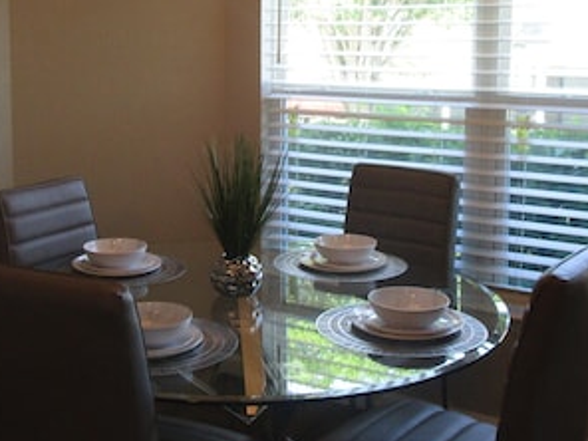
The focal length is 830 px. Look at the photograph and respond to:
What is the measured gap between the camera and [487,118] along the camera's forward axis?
10.1ft

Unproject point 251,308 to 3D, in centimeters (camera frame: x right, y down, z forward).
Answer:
(-12, 24, 231)

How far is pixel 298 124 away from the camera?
11.4ft

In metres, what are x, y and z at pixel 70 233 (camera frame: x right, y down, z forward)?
(-0.77, 0.04, 2.84)

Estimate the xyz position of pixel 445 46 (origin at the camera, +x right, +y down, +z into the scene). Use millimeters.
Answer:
(565, -653, 3106)

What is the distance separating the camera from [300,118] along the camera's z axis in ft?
11.4

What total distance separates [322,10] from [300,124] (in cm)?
48

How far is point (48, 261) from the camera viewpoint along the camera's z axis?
2734mm

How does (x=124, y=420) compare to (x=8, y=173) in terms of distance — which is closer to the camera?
(x=124, y=420)

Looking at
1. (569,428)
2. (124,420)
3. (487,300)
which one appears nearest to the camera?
(124,420)

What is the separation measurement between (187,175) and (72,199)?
80cm

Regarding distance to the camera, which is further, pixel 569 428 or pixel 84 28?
pixel 84 28

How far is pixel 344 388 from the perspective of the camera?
6.15 ft

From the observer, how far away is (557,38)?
114 inches

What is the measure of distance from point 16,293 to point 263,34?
2.07 meters

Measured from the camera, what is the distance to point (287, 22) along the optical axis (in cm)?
341

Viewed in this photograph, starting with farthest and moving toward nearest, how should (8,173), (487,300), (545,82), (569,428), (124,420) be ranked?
(8,173), (545,82), (487,300), (569,428), (124,420)

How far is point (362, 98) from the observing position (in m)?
3.30

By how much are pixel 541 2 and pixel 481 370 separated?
1.37 metres

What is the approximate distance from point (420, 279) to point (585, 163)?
2.63 feet

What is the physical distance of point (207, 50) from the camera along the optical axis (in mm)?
3500

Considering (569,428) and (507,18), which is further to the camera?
(507,18)

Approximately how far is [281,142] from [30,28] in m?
1.17
